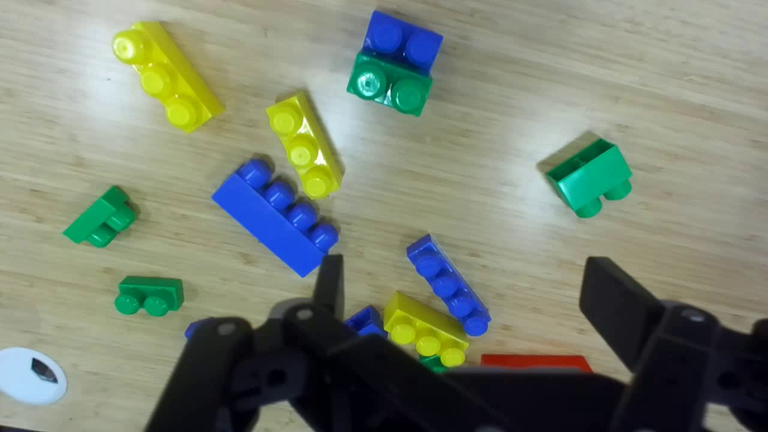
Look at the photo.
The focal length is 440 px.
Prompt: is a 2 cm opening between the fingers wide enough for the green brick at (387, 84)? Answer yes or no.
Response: No

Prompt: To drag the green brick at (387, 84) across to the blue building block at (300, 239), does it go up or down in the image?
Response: Down

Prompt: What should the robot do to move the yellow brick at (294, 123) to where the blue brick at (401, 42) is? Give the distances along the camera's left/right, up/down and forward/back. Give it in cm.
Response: 9.2 cm right, 6.2 cm up and 2.1 cm back

